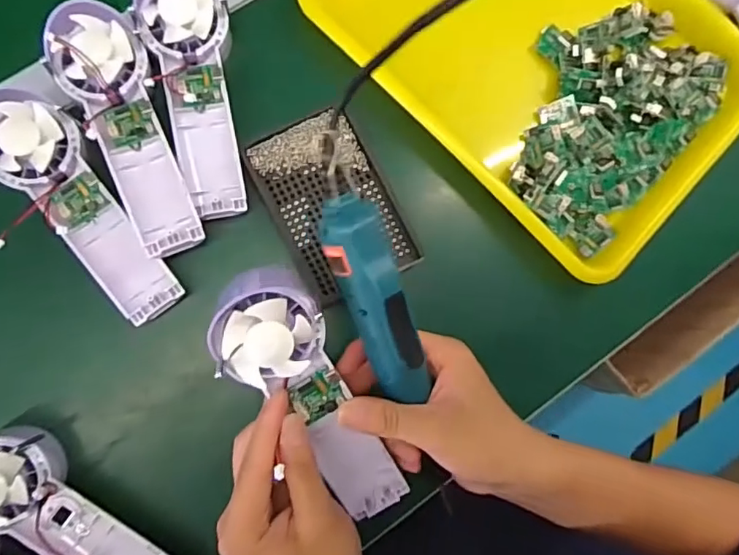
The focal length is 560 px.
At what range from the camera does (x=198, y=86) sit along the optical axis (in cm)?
40.2

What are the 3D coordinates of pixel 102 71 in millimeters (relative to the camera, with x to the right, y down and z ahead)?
(-179, -139, 373)

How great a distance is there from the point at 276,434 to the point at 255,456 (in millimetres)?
16

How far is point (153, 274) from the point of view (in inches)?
15.64

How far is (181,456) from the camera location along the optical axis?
38.9cm

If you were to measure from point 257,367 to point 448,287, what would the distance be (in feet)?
0.70

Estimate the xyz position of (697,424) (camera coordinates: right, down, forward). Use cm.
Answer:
(71.1, 31.9, 120.6)

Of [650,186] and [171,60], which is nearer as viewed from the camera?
[171,60]

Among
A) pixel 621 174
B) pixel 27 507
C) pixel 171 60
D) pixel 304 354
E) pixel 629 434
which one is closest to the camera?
pixel 304 354

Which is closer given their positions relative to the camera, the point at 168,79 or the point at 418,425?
the point at 418,425

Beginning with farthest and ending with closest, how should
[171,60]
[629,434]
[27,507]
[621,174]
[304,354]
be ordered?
[629,434], [621,174], [171,60], [27,507], [304,354]

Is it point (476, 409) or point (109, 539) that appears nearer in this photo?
point (476, 409)

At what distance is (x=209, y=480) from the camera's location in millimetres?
391

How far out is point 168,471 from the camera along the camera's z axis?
1.268 ft

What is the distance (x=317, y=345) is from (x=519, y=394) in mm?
210

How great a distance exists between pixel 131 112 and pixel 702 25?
1.500 ft

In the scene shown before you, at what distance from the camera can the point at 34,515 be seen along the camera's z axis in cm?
36.2

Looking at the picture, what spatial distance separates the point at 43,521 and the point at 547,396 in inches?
14.69

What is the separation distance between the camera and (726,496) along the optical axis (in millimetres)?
364

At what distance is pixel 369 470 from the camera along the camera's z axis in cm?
36.5

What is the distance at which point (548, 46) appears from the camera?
0.46 metres

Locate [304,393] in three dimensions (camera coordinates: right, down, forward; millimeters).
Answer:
(-39, 69, 329)

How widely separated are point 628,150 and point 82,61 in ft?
1.35
